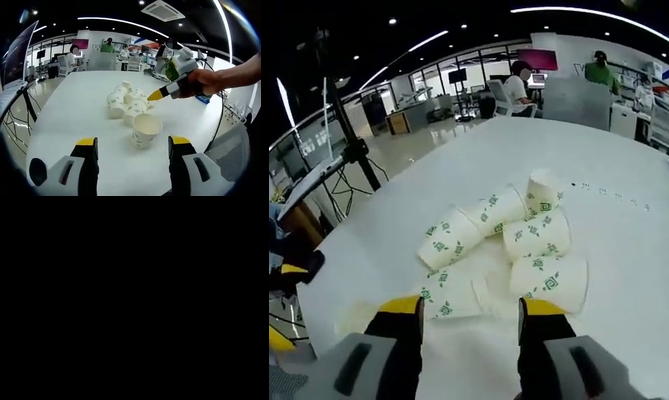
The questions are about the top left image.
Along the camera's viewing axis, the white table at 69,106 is 12.5 inches out.
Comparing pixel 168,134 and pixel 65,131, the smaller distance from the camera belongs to pixel 65,131.
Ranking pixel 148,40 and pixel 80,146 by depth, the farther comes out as pixel 148,40.
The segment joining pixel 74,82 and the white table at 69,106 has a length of 13.3 inches.
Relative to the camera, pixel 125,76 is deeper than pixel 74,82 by 13.1 inches.
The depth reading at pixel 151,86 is 27.9 inches.
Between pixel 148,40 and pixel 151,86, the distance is 211.9 inches.
